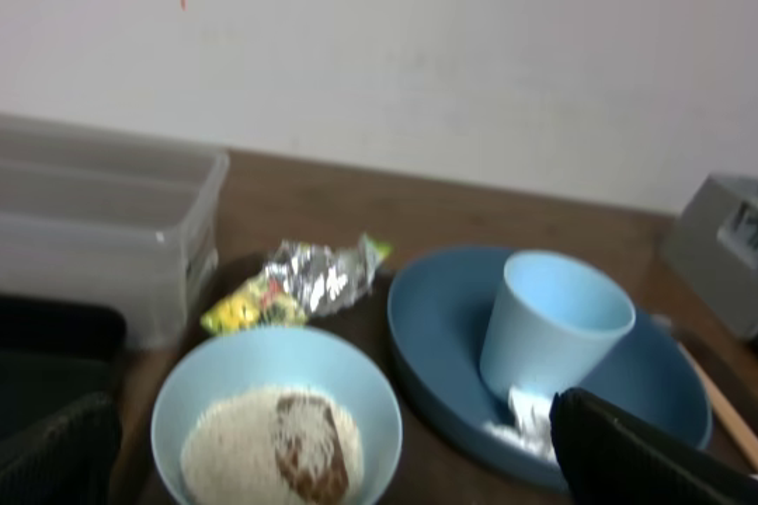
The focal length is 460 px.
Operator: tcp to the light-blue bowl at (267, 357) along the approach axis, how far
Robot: 5.9 inches.
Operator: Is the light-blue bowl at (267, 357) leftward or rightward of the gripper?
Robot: Left.
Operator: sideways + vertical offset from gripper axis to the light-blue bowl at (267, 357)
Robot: 1.6 inches to the left; 4.1 inches down.
